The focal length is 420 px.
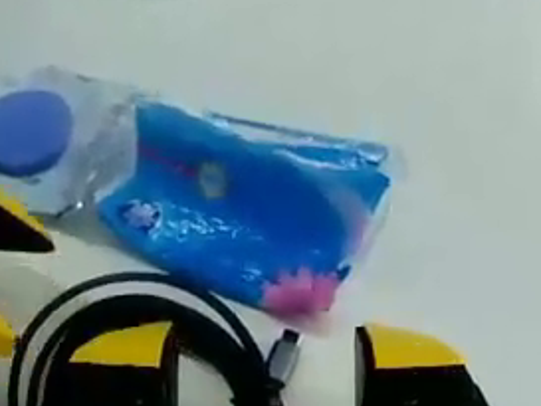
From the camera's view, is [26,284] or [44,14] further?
[44,14]

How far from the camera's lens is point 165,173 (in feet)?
0.694

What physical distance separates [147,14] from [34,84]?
0.482 ft

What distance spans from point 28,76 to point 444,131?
320 mm

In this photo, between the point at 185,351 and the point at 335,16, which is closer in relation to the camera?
the point at 185,351

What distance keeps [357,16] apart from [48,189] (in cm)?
29.3

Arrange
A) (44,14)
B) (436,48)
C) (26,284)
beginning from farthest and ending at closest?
(44,14) > (436,48) > (26,284)

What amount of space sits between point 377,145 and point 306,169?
0.063 metres

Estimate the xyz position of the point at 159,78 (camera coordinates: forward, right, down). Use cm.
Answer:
(30.1, -8.4, -9.4)

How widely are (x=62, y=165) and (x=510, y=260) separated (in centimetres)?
25.3

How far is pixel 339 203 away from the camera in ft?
0.611

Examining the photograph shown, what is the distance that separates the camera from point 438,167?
0.747ft

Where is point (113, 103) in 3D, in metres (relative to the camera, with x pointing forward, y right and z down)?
(0.253, -0.102, -0.062)

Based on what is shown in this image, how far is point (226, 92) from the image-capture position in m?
0.284

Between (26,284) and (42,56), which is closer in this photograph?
(26,284)

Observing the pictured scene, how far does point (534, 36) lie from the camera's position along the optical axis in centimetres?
32.0

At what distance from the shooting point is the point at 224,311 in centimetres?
16.2

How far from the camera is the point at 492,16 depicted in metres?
0.344

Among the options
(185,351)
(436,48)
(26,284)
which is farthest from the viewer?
(436,48)

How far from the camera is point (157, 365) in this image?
87 mm

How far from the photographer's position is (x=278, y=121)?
0.854 ft

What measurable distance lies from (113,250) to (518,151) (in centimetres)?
24.3

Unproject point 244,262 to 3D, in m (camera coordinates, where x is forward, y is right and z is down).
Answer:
(0.190, -0.011, 0.027)
